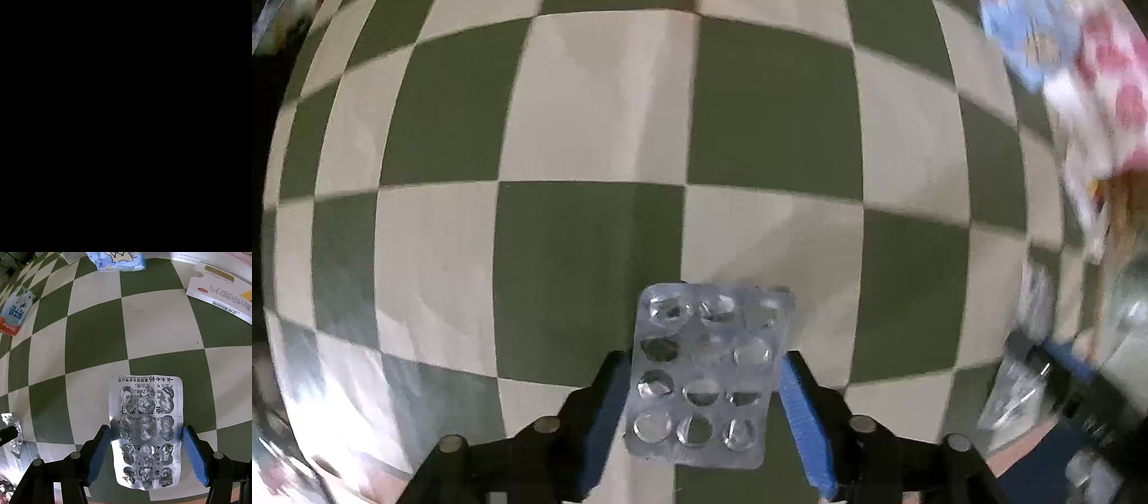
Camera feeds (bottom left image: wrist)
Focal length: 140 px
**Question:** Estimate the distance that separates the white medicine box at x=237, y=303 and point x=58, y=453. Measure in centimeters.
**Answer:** about 28.9 cm

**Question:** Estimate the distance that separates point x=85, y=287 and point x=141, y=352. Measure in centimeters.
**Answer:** about 13.1 cm

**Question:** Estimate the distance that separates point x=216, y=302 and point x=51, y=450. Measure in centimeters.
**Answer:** about 27.3 cm

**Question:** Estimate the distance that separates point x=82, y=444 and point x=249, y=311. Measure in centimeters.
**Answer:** about 24.9 cm

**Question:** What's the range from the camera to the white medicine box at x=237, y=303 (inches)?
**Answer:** about 4.2 in

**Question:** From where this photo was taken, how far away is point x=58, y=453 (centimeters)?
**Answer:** about 14.6 cm

